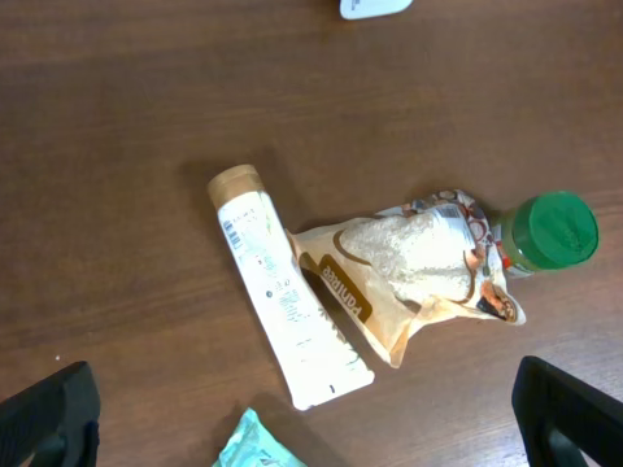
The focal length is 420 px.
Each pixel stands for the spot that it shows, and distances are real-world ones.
What distance separates pixel (321, 18) from pixel (514, 287)?
Answer: around 356 millimetres
What distance separates pixel (535, 256) from pixel (508, 310)?
Answer: around 52 millimetres
What distance separates pixel (487, 241) from pixel (277, 330)?
Answer: around 217 millimetres
Can you tell if pixel (508, 310) is closer to the camera than pixel (514, 287)?
Answer: yes
Please report the distance between the lens and pixel (88, 74).
Answer: around 414 millimetres
Which would the camera see as farther away: pixel (321, 18) or pixel (487, 241)?
Answer: pixel (321, 18)
How far does the camera sit from pixel (277, 330)?
Answer: around 345 millimetres
